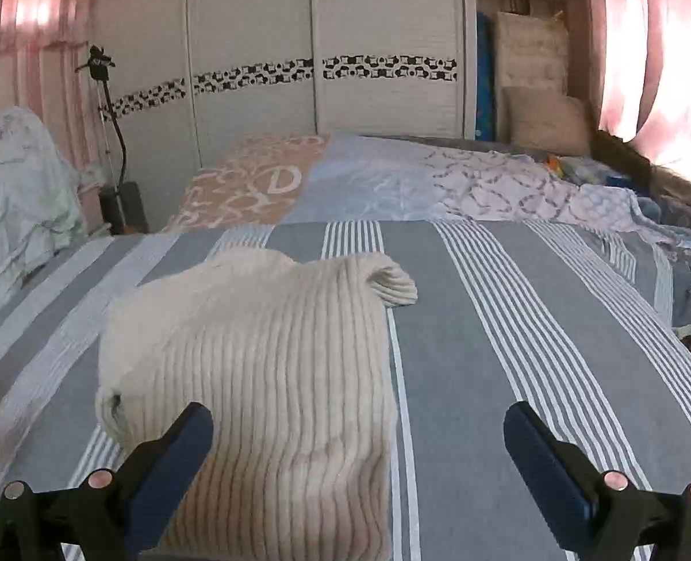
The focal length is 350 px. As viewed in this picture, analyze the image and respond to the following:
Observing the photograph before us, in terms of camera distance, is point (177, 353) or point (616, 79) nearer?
point (177, 353)

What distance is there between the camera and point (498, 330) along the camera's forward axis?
32.4 cm

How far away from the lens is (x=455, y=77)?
203.7cm

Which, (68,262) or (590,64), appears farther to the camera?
(590,64)

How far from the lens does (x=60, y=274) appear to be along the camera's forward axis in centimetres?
50.5

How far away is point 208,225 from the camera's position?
118.0 cm

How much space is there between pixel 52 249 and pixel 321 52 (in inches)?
79.72

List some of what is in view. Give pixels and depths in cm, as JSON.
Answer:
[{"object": "white wardrobe", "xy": [319, 35], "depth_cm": 196.9}]

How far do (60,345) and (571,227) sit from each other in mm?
827

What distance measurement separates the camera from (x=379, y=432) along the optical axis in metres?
0.177

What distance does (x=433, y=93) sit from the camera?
6.926ft

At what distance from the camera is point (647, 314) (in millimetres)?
323

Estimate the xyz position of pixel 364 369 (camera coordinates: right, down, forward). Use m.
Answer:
(0.011, 0.051, 0.199)

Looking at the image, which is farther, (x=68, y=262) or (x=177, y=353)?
(x=68, y=262)

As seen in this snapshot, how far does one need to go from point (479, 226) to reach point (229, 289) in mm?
438

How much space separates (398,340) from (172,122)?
2720mm

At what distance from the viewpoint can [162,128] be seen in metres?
2.312

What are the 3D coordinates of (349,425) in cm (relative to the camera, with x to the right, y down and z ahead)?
(0.2, 7.6, 17.6)
